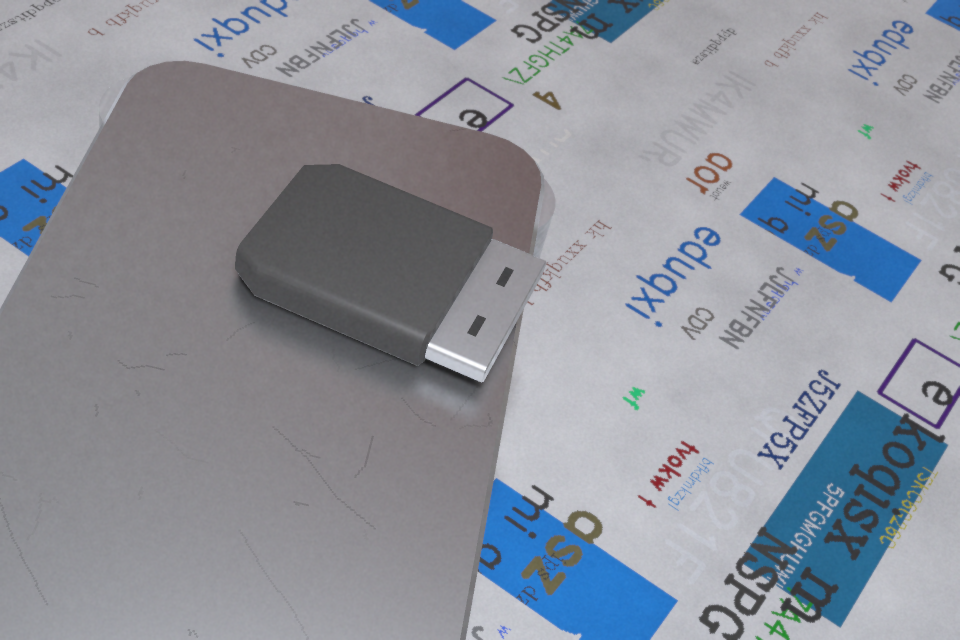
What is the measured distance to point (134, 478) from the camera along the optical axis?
235 millimetres

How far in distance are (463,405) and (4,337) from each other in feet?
0.27

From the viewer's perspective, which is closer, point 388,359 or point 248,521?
point 248,521

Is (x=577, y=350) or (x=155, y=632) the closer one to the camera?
(x=155, y=632)

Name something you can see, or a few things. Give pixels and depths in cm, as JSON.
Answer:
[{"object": "plug", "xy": [388, 269], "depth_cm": 26.7}]

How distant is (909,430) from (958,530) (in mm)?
43

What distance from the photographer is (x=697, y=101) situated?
2.050 feet

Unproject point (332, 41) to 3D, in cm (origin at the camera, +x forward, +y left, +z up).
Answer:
(60.4, 6.3, 11.9)

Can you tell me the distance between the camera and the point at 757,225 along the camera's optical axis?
1.882 ft

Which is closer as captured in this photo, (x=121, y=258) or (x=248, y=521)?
(x=248, y=521)

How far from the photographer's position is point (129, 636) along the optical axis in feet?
0.70

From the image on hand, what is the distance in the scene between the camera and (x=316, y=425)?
249mm

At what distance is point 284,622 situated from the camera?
22.2cm

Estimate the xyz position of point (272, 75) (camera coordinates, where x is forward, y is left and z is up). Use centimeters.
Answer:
(58.0, 8.5, 10.0)

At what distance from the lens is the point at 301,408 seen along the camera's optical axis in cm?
25.1

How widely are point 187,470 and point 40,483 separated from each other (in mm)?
24

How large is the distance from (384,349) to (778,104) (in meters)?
0.41

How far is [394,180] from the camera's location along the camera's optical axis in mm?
298
